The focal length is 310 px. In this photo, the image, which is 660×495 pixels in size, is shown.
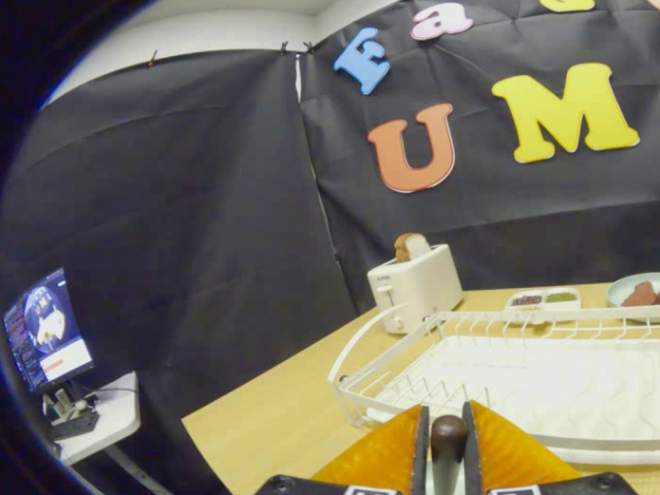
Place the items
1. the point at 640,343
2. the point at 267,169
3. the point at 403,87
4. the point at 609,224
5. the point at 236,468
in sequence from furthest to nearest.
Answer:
the point at 267,169 → the point at 403,87 → the point at 609,224 → the point at 236,468 → the point at 640,343

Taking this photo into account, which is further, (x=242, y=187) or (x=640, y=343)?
(x=242, y=187)

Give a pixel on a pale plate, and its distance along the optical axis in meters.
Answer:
[654,292], 0.322 meters

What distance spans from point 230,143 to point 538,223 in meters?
1.022

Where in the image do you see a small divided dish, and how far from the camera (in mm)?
(542, 300), 513 mm

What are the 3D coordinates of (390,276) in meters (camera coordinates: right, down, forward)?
(0.114, 0.061, 0.564)

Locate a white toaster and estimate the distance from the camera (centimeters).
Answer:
(412, 289), 54.5 centimeters

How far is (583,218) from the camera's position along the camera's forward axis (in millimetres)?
564

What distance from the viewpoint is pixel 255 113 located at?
1046mm

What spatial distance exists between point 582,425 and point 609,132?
2.522ft

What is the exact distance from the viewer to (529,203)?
66.6 centimetres

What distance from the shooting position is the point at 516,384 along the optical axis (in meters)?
0.274

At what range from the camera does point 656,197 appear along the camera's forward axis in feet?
1.325

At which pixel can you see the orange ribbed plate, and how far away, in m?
(522, 453), 0.065 m

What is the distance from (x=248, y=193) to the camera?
1002 millimetres

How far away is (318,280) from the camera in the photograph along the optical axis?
108.7cm

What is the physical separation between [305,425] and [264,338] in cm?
60.5

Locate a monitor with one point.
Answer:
(48,326)

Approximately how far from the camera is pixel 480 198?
0.761 metres

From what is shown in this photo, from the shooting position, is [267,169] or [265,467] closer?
[265,467]

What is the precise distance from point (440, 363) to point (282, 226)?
2.557 feet

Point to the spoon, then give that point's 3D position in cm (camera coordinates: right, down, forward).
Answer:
(447, 467), at (3.9, 10.4, 8.8)

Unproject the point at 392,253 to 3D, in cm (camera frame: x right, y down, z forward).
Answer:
(20.6, 2.1, 99.5)
